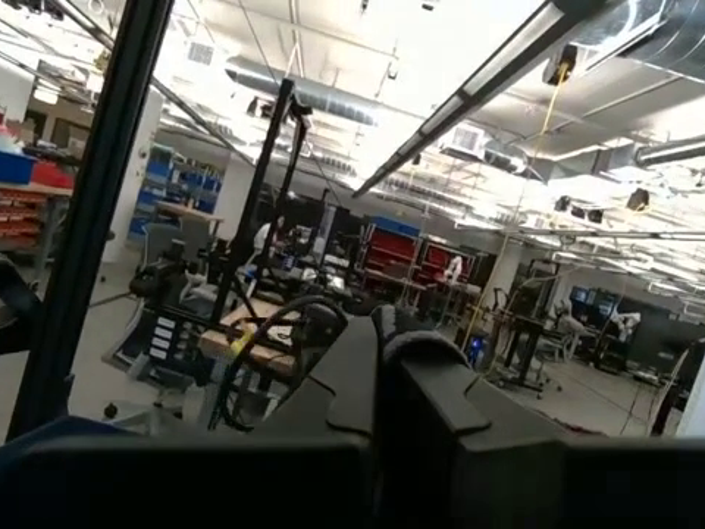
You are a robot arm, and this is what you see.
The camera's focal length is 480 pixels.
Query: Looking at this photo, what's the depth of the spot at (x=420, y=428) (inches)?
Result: 2.9 in, roughly.
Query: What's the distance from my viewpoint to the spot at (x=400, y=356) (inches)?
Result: 3.4 in or so.
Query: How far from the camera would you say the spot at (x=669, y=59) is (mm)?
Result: I'd say 2489 mm.
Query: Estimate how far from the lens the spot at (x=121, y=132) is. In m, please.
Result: The spot at (x=121, y=132) sits about 0.485 m away.
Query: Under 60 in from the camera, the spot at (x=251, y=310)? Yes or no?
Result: no
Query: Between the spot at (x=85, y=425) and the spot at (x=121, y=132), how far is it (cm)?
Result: roughly 31.6 cm
